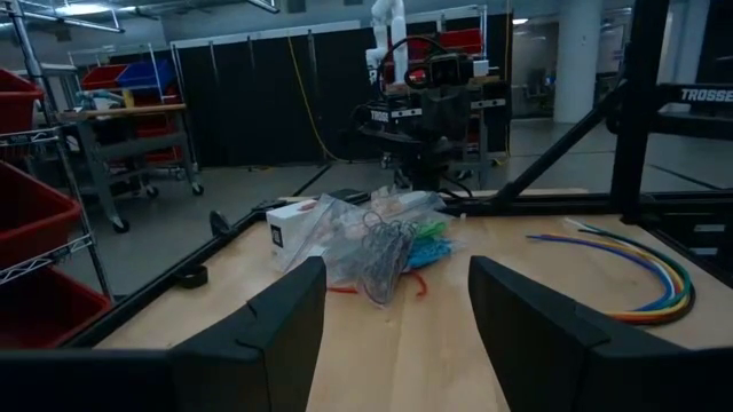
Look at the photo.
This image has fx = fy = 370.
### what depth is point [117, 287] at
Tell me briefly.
Point [117, 287] is at a depth of 81.0 in.

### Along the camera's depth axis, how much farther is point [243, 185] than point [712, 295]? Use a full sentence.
From the camera, point [243, 185] is more distant than point [712, 295] by 140.8 in.

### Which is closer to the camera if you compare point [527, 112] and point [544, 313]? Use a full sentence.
Looking at point [527, 112] and point [544, 313], the camera sits closer to point [544, 313].

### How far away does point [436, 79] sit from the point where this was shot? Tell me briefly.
Point [436, 79] sits 23.0 in from the camera.

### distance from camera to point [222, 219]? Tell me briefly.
Point [222, 219] lies at roughly 28.5 in from the camera.

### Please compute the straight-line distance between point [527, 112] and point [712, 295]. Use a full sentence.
The real-world distance between point [527, 112] and point [712, 295] is approximately 193.6 in.

